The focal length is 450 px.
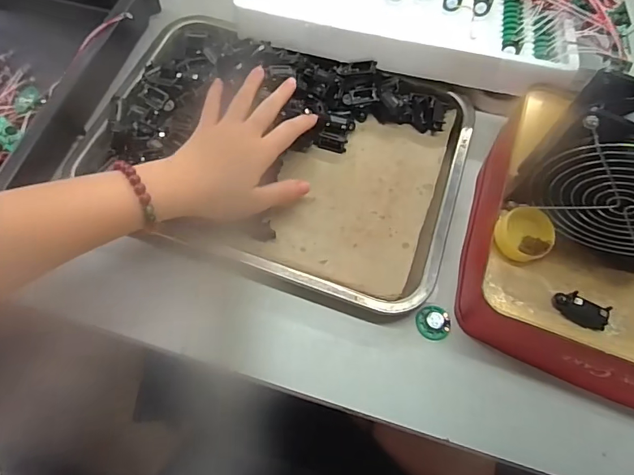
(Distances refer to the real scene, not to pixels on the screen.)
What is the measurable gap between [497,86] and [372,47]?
12.9cm

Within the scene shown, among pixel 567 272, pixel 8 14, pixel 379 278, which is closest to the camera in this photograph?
pixel 567 272

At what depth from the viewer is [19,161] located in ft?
1.213

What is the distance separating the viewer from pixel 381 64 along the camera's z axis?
45.4cm

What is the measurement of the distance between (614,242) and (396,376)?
0.634 ft

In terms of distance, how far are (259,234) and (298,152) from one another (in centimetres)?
9.8

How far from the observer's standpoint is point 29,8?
0.594 m

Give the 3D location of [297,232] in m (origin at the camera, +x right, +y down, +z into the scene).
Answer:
(-0.018, -0.005, 0.412)

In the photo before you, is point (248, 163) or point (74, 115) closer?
point (248, 163)

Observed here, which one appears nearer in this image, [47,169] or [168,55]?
[47,169]

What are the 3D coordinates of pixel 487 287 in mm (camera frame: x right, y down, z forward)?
(127, 37, 335)

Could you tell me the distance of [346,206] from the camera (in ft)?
1.394

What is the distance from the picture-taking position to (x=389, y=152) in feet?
1.491

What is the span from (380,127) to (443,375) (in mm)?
249

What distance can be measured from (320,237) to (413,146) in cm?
14.4

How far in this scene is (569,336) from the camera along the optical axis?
32.4 centimetres

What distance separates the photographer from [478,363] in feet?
1.233

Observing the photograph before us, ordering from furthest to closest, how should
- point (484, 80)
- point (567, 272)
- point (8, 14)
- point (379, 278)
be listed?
point (8, 14) > point (484, 80) > point (379, 278) > point (567, 272)

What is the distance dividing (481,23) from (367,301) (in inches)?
12.88

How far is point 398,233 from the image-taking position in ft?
1.369

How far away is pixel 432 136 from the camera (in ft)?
1.519

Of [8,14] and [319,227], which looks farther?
[8,14]

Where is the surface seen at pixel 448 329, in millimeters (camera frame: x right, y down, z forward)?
(111, 77, 381)
